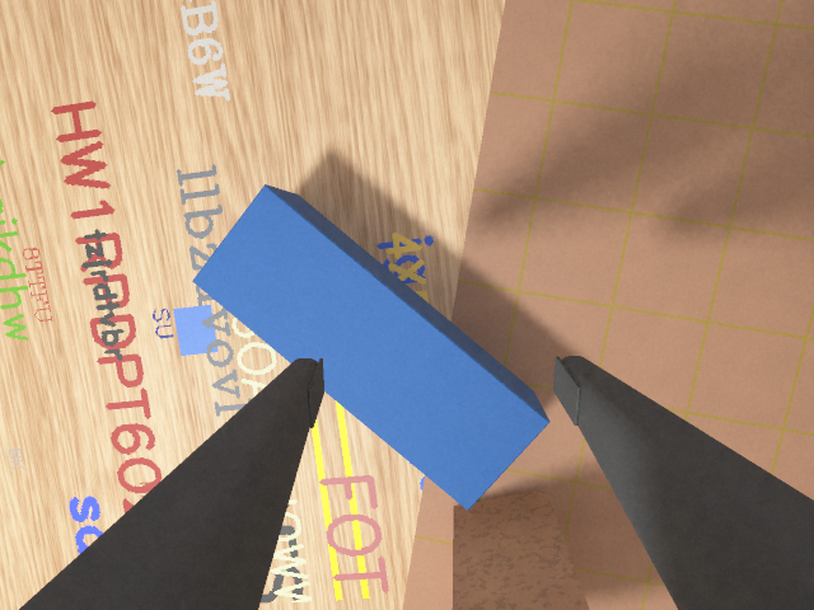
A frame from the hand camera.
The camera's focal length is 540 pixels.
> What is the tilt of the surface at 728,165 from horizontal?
0 degrees.
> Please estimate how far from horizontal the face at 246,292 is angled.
0 degrees.
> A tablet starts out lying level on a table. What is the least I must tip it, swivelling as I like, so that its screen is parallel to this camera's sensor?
8 degrees.
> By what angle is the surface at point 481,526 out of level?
90 degrees.
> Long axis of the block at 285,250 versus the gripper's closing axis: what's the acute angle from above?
40 degrees.
